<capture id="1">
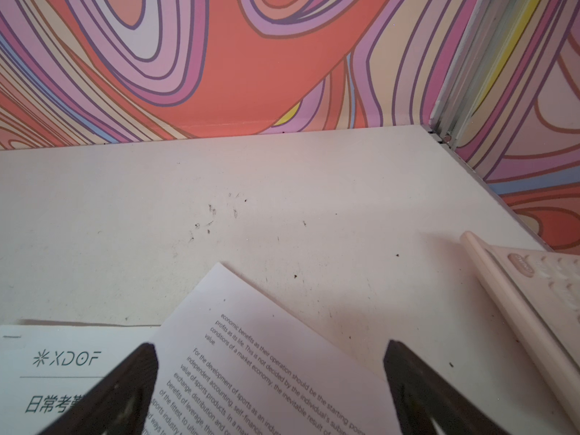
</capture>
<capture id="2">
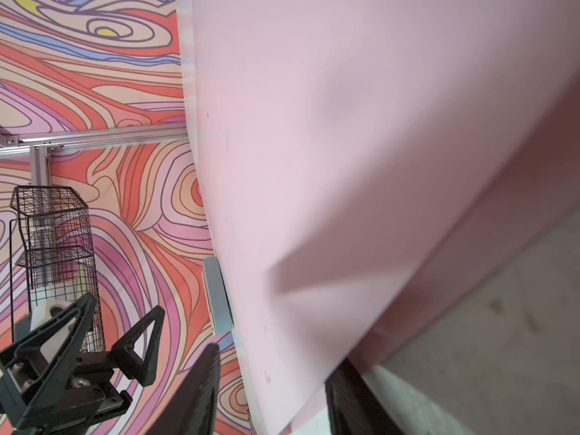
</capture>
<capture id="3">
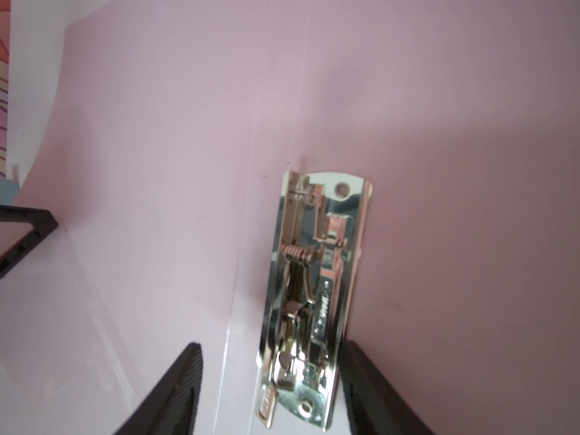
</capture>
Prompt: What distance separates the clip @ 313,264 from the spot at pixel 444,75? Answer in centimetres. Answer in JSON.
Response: {"answer_cm": 7.2}

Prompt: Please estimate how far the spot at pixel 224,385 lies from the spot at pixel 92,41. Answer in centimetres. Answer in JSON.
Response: {"answer_cm": 25.7}

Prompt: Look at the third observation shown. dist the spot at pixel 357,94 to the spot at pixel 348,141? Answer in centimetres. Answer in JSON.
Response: {"answer_cm": 1.7}

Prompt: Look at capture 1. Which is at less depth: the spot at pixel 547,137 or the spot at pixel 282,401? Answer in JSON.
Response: {"answer": "spot at pixel 282,401"}

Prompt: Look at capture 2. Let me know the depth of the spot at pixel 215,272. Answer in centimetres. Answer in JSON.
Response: {"answer_cm": 51.3}

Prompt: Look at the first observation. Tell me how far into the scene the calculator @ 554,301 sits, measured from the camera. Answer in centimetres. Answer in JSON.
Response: {"answer_cm": 16.9}

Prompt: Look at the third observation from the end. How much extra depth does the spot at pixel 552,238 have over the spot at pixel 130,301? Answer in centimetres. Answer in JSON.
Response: {"answer_cm": 10.5}

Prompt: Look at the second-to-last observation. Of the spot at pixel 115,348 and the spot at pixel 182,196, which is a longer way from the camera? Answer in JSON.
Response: {"answer": "spot at pixel 182,196"}

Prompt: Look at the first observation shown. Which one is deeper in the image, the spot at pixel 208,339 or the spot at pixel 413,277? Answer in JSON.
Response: {"answer": "spot at pixel 413,277"}

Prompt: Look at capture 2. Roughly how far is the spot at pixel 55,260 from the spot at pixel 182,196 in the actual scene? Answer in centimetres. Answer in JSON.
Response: {"answer_cm": 31.5}

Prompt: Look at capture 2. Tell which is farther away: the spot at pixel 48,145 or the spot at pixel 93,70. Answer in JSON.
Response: {"answer": "spot at pixel 48,145"}

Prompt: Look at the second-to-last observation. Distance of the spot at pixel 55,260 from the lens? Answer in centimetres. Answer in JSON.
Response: {"answer_cm": 50.8}

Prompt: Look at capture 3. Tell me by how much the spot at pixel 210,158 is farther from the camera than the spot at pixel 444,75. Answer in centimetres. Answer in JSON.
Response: {"answer_cm": 4.4}

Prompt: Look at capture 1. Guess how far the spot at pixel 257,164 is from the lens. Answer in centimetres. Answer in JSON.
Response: {"answer_cm": 31.9}

